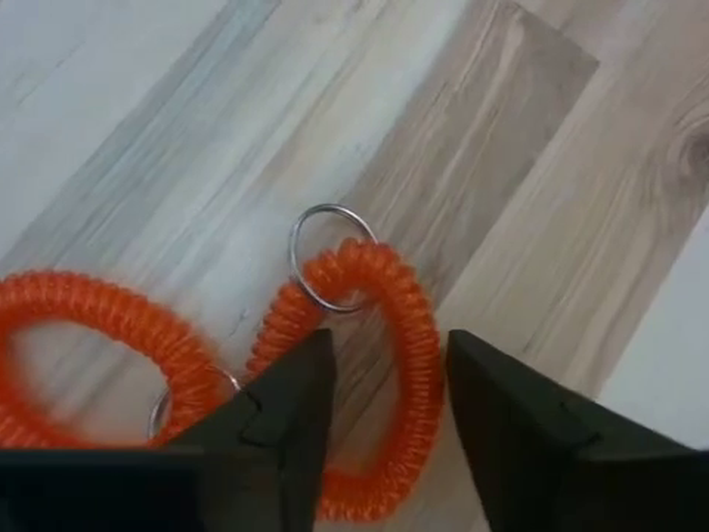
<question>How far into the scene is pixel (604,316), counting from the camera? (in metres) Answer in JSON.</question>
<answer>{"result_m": 0.117}</answer>
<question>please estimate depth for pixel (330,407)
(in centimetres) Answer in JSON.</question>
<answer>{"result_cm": 9.7}</answer>
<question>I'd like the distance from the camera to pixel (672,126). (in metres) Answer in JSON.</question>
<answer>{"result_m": 0.126}</answer>
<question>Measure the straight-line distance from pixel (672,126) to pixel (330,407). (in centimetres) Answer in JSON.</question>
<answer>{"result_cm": 11.4}</answer>
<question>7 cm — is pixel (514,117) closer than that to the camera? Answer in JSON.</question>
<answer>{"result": false}</answer>
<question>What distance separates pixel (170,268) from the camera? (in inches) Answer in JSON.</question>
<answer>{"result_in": 4.2}</answer>
